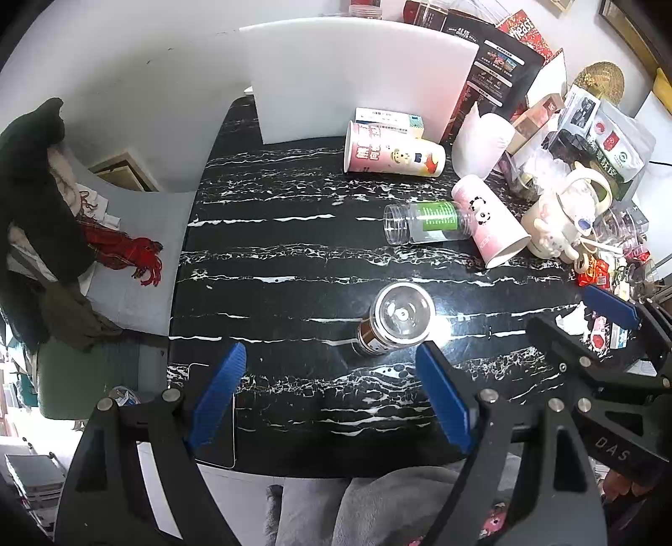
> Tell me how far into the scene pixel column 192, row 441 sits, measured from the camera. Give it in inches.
2.3
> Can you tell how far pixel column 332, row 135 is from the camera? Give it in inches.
18.2
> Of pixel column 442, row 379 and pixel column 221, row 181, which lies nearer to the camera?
pixel column 442, row 379
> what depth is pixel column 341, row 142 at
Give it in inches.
18.0
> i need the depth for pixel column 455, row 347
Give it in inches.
12.6
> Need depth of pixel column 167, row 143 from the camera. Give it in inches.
25.2
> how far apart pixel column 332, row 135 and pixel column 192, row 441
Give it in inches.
20.2
